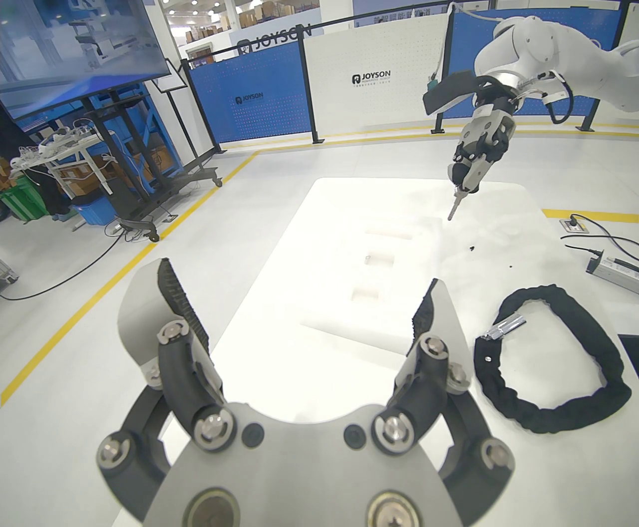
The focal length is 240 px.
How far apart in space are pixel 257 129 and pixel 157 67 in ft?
4.70

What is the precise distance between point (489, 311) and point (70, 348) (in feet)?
5.96

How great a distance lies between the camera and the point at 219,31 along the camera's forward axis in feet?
8.64

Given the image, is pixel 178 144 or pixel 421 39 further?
pixel 178 144

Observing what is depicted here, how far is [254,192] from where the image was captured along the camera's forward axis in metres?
2.27

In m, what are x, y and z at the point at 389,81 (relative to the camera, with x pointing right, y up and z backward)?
(0.897, 1.999, -2.455)

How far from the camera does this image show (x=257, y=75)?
271.4cm

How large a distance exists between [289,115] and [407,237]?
3137 mm

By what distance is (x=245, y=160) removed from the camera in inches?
120.20

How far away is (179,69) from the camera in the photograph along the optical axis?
2.66 m

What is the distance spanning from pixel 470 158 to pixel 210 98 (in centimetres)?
367.8

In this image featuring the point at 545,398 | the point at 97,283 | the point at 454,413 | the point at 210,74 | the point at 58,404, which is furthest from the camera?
the point at 210,74

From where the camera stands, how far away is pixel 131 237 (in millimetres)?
2055

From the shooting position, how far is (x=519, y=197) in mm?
586

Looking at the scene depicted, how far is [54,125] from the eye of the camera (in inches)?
82.00

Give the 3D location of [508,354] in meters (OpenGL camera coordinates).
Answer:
(0.280, -0.119, -0.314)

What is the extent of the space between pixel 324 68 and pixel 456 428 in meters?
3.31

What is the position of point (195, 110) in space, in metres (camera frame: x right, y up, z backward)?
(-1.494, 2.151, -3.145)

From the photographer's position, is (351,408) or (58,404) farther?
(58,404)

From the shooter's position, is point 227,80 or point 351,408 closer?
point 351,408

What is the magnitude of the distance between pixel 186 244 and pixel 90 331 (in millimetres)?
805

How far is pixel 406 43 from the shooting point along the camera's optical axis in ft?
7.13

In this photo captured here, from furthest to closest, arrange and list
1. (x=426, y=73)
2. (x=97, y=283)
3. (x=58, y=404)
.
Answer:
(x=426, y=73), (x=97, y=283), (x=58, y=404)
